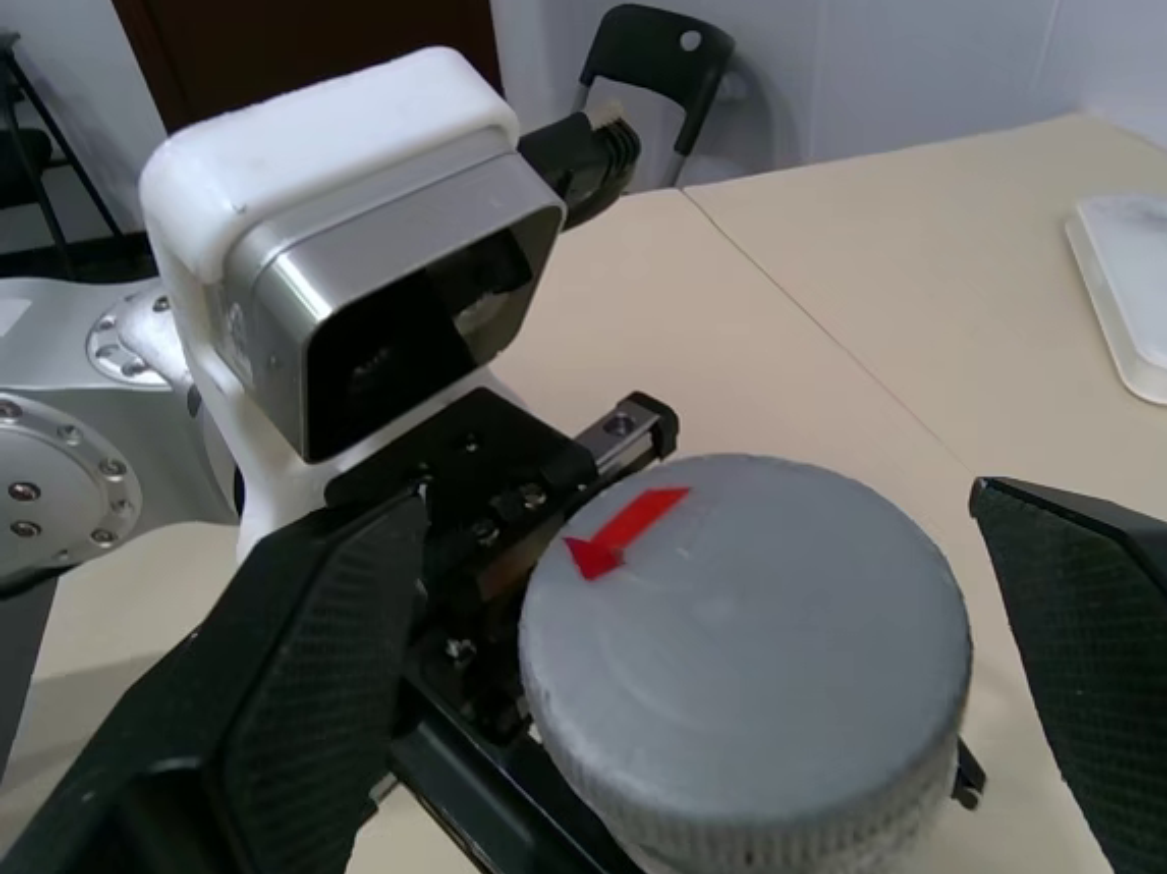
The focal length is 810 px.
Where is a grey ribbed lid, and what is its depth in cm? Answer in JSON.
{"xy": [748, 691], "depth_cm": 7.6}
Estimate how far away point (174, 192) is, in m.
0.093
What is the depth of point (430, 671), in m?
0.121
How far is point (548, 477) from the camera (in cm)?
13.8
